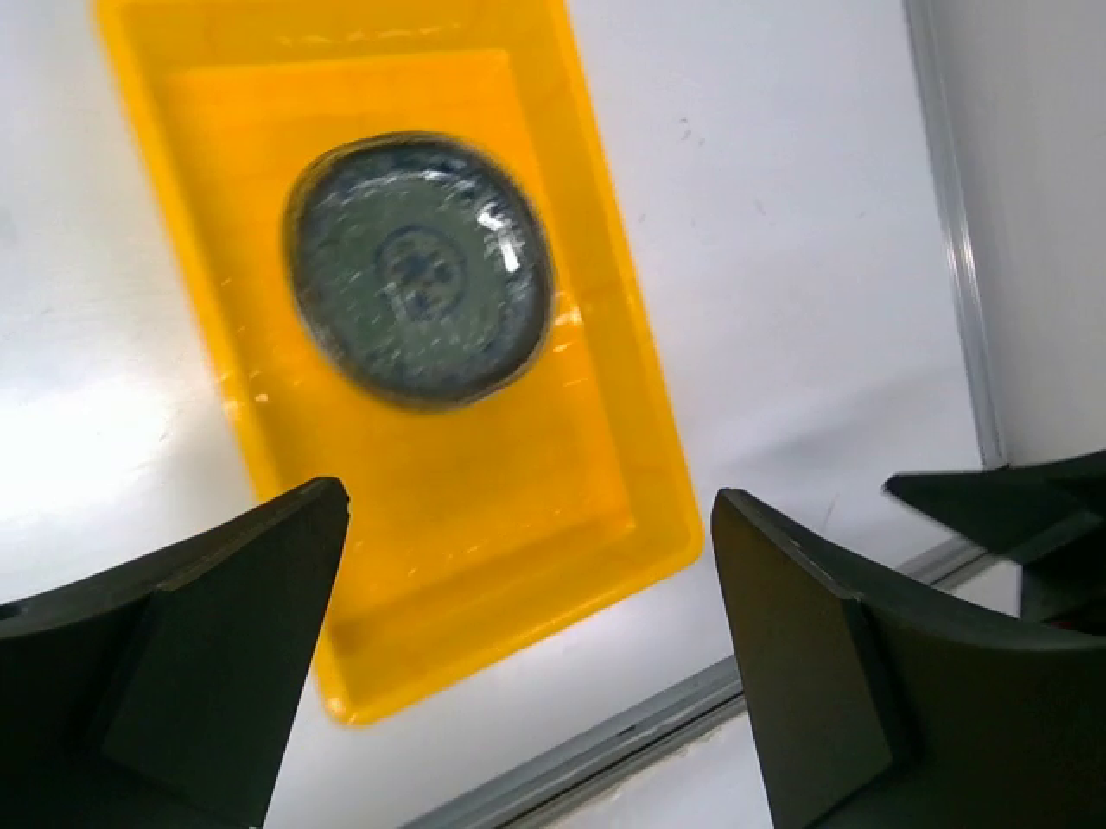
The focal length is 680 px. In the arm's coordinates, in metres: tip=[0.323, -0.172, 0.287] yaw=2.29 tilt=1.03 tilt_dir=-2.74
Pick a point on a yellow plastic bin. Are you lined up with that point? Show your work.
Yellow plastic bin: pixel (515, 510)
Spot straight below the gripper: (328, 478)
Gap right in the image ≈ 0.118 m
Gap up in the image ≈ -0.021 m
Image right, in the arm's axes = (cos(yaw), sin(yaw)) = (cos(2.29), sin(2.29)) = (-0.659, 0.752)
Image up, in the arm's axes = (-sin(yaw), cos(yaw)) = (-0.752, -0.659)
Move = gap right × image right + gap up × image up = 0.118 × (-0.659, 0.752) + (-0.021) × (-0.752, -0.659) = (-0.062, 0.103) m
New position = tip + move = (0.323, -0.172) + (-0.062, 0.103) = (0.261, -0.069) m
Length of the move = √((-0.062)² + 0.103²) = 0.120 m
Lined up (within 0.02 m)? 0.120 ≥ 0.02, so no
